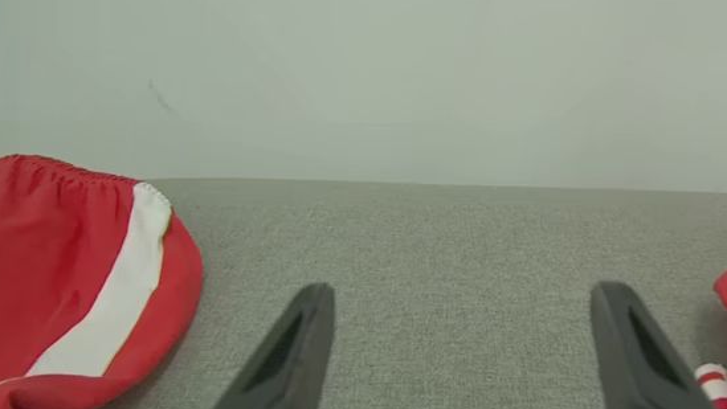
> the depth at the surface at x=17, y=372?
Roughly 10.8 inches
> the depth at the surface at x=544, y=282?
Roughly 12.5 inches
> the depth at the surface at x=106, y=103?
Roughly 25.4 inches
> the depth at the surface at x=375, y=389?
Roughly 10.1 inches
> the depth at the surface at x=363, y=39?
Roughly 23.5 inches
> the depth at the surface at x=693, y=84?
Roughly 22.6 inches
